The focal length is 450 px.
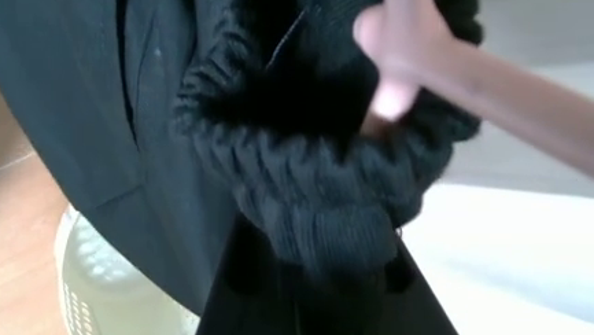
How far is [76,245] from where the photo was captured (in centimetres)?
101.1

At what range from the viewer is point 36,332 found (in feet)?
3.366

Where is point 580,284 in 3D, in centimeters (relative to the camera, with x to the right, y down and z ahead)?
(35.3, 14.7, 56.6)

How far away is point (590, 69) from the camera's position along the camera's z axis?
1.428 ft

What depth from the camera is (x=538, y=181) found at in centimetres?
53.7

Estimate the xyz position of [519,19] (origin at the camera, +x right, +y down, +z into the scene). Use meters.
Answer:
(0.226, -0.150, 0.465)

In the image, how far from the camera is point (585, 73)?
441mm

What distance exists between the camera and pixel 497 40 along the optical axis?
0.496 m

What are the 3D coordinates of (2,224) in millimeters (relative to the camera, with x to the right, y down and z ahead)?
(-682, 132, 967)

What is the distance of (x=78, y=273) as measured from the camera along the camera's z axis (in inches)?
40.42

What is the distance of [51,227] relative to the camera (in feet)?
3.366

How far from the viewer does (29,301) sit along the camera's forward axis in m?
1.014
